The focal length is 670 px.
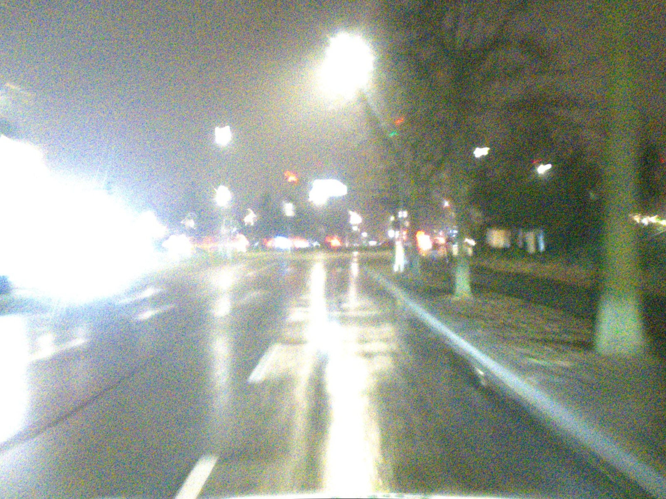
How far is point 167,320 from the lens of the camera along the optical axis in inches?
571

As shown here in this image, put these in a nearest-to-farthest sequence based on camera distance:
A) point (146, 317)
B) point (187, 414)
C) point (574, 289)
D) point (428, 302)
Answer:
point (187, 414), point (146, 317), point (428, 302), point (574, 289)

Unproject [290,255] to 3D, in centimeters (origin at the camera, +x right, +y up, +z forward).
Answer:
(-496, -68, 7879)

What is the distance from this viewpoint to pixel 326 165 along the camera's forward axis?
5375 centimetres

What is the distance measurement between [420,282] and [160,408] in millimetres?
20529

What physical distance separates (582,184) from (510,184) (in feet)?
20.9

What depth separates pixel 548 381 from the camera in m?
7.18

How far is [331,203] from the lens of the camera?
2125 inches

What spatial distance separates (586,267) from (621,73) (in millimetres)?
15926

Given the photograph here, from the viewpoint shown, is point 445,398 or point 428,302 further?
point 428,302

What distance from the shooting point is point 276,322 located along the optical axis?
1395cm

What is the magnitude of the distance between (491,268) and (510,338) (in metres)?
24.7

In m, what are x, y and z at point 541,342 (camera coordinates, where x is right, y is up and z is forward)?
(3.21, -1.36, 10.28)

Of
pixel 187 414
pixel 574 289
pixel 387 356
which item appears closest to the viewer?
pixel 187 414

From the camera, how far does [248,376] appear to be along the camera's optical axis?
839cm

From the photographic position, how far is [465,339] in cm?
1086

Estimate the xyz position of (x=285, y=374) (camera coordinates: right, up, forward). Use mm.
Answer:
(-597, -1506, 8508)

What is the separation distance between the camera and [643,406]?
599 cm

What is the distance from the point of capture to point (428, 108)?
66.7ft

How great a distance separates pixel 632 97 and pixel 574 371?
10.7ft

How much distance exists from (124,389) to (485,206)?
31.8m

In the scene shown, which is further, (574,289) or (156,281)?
(156,281)

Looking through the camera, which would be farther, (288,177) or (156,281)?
(288,177)
